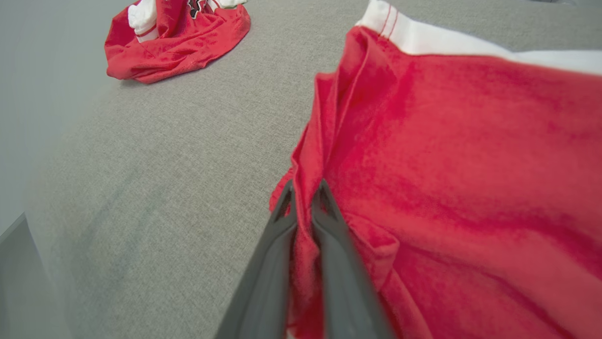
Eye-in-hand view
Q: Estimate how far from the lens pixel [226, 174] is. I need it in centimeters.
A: 19.0 centimetres
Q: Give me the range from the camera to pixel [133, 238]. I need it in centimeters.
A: 19.3 centimetres
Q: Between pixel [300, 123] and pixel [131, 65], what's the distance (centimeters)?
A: 25.6 centimetres
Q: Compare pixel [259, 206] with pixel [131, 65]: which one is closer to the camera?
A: Pixel [259, 206]
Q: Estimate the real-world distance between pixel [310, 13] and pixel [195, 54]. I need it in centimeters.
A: 15.1 centimetres
